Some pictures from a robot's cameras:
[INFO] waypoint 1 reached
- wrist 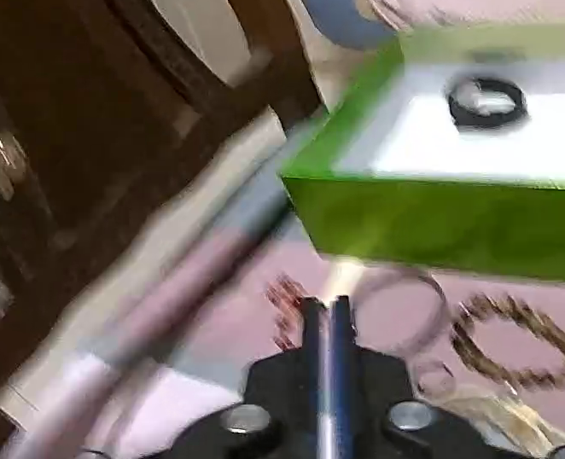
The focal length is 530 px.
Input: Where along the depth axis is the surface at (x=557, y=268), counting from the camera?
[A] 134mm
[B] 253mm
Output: [B]
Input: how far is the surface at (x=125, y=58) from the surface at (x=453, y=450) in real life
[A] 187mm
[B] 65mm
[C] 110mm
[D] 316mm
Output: [D]
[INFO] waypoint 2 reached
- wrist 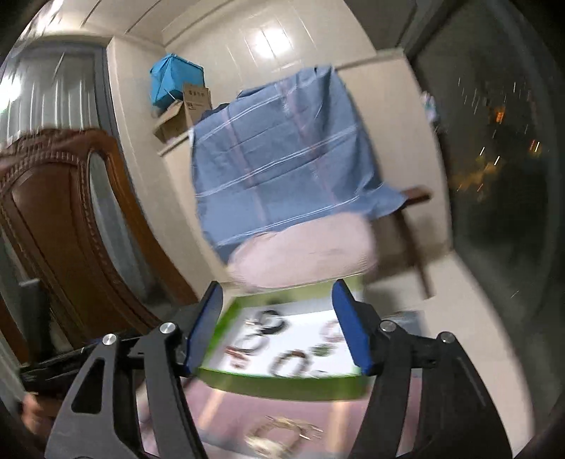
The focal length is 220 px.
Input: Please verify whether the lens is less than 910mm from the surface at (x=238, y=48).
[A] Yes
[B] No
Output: [B]
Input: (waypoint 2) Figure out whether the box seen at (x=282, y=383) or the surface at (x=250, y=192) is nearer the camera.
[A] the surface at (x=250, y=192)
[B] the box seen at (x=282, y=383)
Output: [B]
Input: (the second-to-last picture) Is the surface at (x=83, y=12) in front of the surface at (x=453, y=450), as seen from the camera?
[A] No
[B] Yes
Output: [A]
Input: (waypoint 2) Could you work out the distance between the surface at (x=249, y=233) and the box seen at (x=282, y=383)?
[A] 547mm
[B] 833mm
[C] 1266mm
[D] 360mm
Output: [B]
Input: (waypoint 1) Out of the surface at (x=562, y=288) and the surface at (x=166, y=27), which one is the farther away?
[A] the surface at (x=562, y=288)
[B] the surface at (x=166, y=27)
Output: [B]
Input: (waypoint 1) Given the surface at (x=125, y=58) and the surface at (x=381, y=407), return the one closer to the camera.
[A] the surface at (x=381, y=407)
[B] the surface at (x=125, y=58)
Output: [A]
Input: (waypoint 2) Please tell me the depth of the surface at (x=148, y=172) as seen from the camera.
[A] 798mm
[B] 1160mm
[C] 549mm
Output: [B]
